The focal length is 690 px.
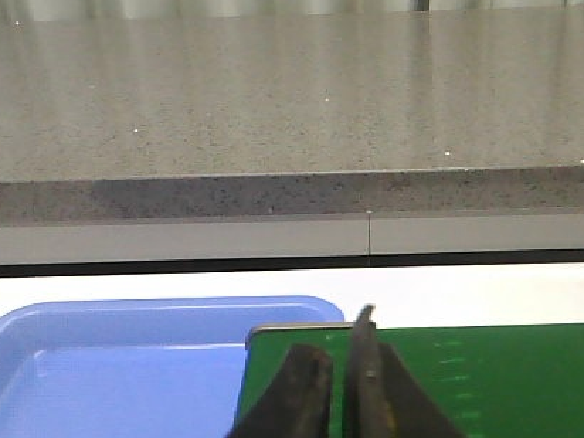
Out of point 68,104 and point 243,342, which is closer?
point 243,342

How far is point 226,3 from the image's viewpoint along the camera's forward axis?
1.135 m

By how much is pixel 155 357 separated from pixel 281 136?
244 mm

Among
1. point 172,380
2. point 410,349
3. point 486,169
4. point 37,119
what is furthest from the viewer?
point 37,119

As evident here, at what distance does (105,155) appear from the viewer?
64.7 centimetres

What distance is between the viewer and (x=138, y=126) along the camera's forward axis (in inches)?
27.88

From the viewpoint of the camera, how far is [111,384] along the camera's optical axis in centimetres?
50.3

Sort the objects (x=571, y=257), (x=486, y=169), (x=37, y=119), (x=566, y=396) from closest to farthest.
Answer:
(x=566, y=396) < (x=486, y=169) < (x=571, y=257) < (x=37, y=119)

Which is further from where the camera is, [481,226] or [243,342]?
[481,226]

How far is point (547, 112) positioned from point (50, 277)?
1.646ft

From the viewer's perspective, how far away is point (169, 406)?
478 millimetres

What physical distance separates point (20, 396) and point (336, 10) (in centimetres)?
83.7

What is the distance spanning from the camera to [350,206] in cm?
59.6

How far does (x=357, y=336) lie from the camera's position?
0.122 metres

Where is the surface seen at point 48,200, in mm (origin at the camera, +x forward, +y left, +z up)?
(612, 206, 16)

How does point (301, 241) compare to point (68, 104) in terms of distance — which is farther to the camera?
point (68, 104)

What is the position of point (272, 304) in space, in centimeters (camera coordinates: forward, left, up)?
(52.2, 1.4, -6.4)

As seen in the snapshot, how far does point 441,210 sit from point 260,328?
22.9cm

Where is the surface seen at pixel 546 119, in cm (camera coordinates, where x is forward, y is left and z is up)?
(66.8, -24.9, 9.7)

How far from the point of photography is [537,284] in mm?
574

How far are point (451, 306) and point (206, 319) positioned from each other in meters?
0.195

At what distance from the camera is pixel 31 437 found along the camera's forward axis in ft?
1.519

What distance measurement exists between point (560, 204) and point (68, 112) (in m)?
0.509
